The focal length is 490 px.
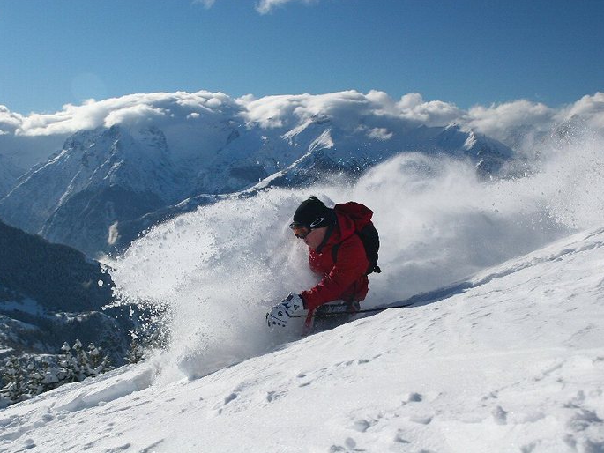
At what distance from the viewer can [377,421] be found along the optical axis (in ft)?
10.4

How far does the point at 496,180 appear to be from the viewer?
1551cm

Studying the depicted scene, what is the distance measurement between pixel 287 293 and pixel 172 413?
4.07 m

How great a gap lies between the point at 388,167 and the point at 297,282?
9.34 metres

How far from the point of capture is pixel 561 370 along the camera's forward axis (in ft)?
9.88

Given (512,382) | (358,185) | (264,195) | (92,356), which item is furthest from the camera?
(92,356)

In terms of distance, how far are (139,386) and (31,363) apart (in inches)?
1800

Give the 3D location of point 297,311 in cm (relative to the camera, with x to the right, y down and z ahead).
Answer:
(-8, 146, 845)

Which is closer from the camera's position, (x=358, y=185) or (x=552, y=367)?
(x=552, y=367)

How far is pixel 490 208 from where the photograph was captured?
1263 centimetres

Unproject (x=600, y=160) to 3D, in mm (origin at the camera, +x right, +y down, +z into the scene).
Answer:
(7000, -1543, 11676)

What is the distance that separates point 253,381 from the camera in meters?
5.33

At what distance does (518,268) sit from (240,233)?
4.93 meters

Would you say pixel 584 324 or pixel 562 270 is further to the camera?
pixel 562 270

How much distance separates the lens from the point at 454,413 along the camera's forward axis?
2.90 meters

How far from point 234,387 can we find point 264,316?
128 inches

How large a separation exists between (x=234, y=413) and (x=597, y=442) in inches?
119

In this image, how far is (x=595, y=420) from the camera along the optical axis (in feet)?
7.78

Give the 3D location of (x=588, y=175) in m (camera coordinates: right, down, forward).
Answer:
(6.64, -1.17, 11.51)

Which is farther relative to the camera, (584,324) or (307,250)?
(307,250)

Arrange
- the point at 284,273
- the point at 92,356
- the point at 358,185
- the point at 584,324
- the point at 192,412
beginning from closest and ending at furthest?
the point at 584,324 → the point at 192,412 → the point at 284,273 → the point at 358,185 → the point at 92,356

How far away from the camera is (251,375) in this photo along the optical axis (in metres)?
5.63

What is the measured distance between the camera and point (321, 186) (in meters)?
18.0
